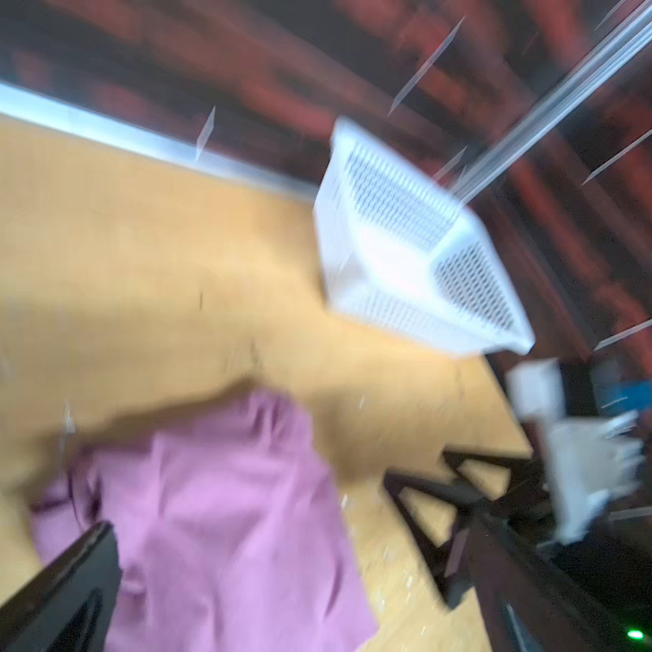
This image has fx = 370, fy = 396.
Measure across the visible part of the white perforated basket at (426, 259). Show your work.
Actual size ~ 36.0 cm
Opposite edges: (318, 195), (526, 351)
Size in the image = sqrt((526 - 318)**2 + (351 - 195)**2) = 260 px
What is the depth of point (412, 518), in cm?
24.5
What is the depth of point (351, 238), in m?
0.378
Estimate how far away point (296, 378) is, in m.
0.382
